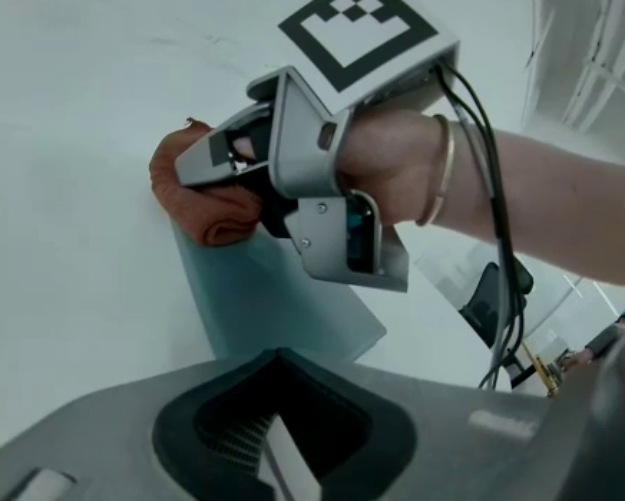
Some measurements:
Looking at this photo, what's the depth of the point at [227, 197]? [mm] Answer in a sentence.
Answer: The point at [227, 197] is at a depth of 140 mm.
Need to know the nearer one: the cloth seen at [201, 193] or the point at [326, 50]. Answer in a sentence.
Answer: Comparing the cloth seen at [201, 193] with the point at [326, 50], the nearer to the camera is the point at [326, 50].
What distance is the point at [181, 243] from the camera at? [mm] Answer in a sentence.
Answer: Relative to the camera, the point at [181, 243] sits at a depth of 148 mm.
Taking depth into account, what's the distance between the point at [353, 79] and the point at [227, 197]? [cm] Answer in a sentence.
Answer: The Euclidean distance from the point at [353, 79] to the point at [227, 197] measures 10.6 cm.
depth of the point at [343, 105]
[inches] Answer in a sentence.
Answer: The range from the camera to the point at [343, 105] is 3.7 in.
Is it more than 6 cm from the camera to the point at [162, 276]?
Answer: Yes
